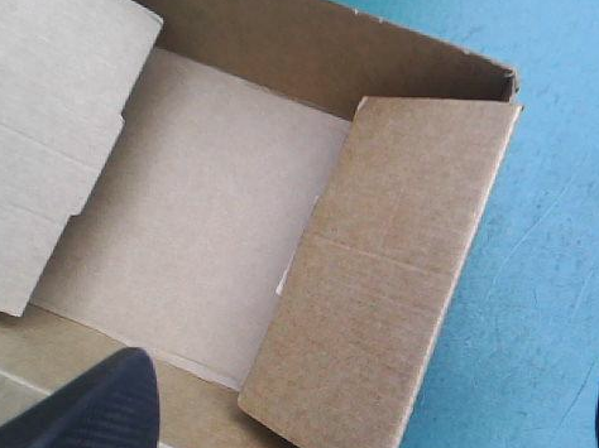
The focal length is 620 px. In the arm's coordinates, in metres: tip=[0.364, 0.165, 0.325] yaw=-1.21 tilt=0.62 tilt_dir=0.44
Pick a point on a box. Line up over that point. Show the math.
Box: at (283, 105)
Spot straight below the gripper: (386, 389)
Offset right in the image ≈ -0.069 m
Offset up in the image ≈ 0.169 m
Image right, in the arm's axes = (cos(yaw), sin(yaw)) = (cos(-1.21), sin(-1.21)) = (0.353, -0.936)
Image up, in the arm's axes = (-sin(yaw), cos(yaw)) = (0.936, 0.353)
Move = offset right · image right + offset up · image up = -0.069 · (0.353, -0.936) + 0.169 · (0.936, 0.353) = (0.134, 0.124) m
New position = tip + move = (0.364, 0.165) + (0.134, 0.124) = (0.498, 0.289) m
Length of the move = √(0.134² + 0.124²) = 0.183 m
Lined up to begin with (within 0.02 m)? 0.183 ≥ 0.02, so no
